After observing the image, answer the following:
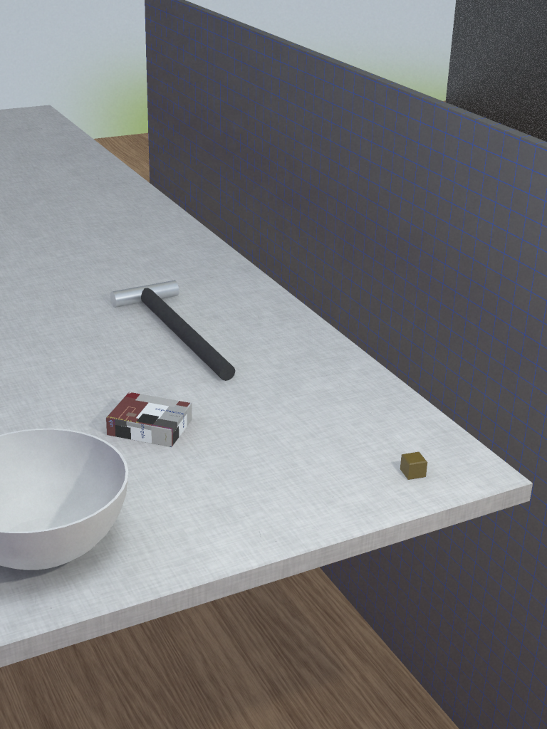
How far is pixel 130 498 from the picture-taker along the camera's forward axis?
1246 millimetres

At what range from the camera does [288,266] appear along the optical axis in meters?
2.404

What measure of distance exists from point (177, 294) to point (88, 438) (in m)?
0.588

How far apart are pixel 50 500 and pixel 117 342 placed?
0.437 metres

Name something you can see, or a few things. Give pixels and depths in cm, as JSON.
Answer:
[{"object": "bowl", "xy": [56, 495], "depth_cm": 121.6}, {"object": "block", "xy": [413, 465], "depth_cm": 128.8}]

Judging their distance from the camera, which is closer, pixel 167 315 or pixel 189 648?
pixel 167 315

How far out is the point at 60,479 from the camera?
122.0 cm

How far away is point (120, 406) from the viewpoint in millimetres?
1382

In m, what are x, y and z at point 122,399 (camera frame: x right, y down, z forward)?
(-0.199, 0.047, 1.399)

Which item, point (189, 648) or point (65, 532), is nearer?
point (65, 532)

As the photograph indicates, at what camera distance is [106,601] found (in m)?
1.085

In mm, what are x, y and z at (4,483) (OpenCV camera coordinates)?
(-306, 135, 1206)

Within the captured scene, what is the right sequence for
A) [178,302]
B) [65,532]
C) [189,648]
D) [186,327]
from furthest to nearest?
[189,648], [178,302], [186,327], [65,532]

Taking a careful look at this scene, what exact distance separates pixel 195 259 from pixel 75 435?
2.476ft

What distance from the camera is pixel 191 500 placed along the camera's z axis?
4.091 feet

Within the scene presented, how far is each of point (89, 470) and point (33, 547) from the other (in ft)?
0.568

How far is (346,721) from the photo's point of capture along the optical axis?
7.014 feet

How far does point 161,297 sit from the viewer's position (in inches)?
68.53
